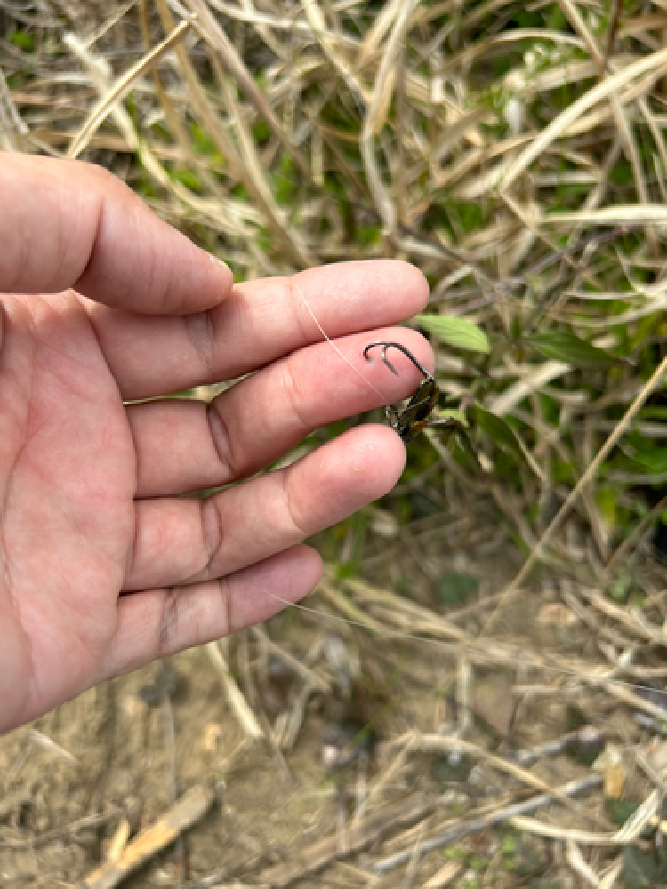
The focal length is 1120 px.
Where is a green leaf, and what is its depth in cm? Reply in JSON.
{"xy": [570, 351], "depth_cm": 28.0}
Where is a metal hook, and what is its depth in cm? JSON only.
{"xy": [402, 351], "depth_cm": 25.9}
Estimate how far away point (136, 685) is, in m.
0.34
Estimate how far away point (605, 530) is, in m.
0.34
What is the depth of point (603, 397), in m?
0.33
